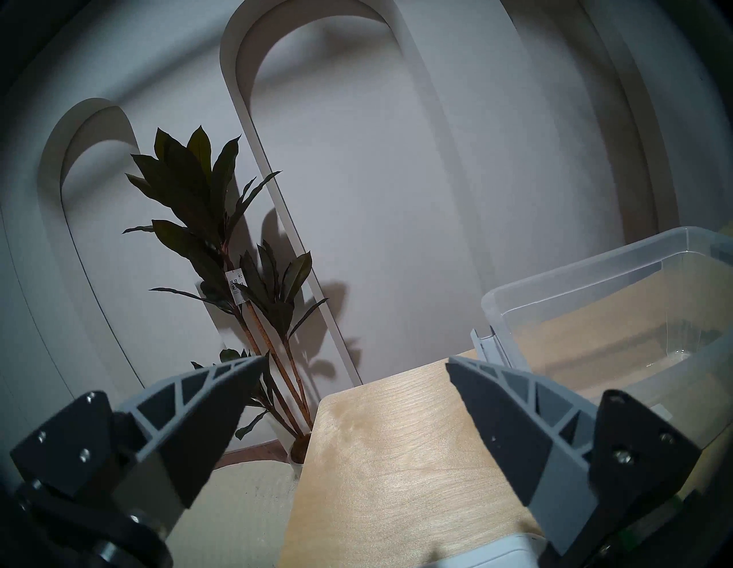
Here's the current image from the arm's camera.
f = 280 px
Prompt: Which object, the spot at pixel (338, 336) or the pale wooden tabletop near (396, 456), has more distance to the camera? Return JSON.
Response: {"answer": "spot at pixel (338, 336)"}

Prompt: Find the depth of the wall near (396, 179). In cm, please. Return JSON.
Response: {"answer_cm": 132}

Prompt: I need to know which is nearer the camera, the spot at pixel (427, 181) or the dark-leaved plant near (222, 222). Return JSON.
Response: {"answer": "dark-leaved plant near (222, 222)"}

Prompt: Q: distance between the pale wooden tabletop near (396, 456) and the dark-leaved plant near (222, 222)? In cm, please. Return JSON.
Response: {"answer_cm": 95}

